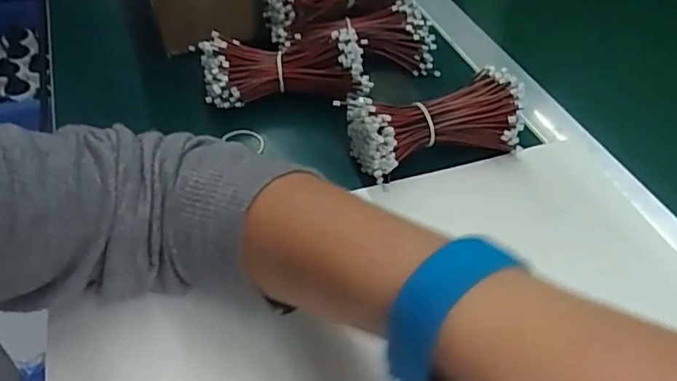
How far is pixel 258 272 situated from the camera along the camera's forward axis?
24.1cm

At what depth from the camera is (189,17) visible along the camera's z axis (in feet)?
1.523

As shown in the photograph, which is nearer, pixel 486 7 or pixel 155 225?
pixel 155 225

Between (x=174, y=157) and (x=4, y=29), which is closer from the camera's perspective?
(x=174, y=157)

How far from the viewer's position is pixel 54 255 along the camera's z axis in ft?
0.782

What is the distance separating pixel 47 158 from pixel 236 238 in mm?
94

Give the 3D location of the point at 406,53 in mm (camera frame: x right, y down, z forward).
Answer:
(58, -117, 456)

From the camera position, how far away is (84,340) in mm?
293

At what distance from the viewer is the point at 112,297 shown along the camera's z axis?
0.998ft

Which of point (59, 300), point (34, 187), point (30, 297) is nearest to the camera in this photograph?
point (34, 187)

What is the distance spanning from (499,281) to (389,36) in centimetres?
33.0

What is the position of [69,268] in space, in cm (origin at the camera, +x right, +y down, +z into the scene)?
(-12.3, 3.6, 24.5)

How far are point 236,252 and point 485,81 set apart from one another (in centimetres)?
23.5

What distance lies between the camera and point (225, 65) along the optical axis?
1.325ft

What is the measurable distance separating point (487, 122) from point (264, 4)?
0.713 feet

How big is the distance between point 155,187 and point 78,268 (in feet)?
0.170

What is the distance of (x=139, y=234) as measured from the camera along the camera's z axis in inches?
10.50

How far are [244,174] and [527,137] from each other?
0.788 feet

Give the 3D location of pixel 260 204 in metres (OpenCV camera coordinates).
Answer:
(-0.035, 0.006, 0.238)

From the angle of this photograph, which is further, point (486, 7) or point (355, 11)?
point (486, 7)

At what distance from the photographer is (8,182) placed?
0.742 ft

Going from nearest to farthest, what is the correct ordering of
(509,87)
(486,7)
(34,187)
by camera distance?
1. (34,187)
2. (509,87)
3. (486,7)

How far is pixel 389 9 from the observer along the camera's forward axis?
45.6 centimetres
